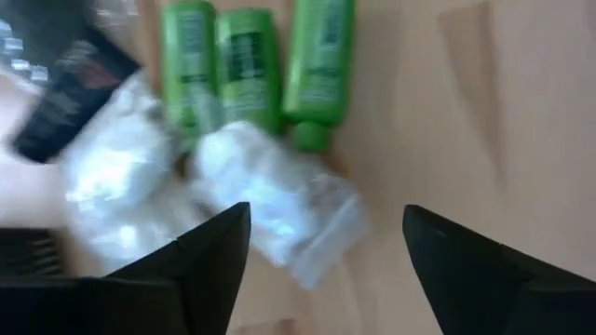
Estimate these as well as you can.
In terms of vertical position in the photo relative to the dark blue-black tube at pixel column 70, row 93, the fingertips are further down.
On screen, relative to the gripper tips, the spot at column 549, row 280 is lower.
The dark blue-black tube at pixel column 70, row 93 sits 20.8 cm from the gripper's fingertips.
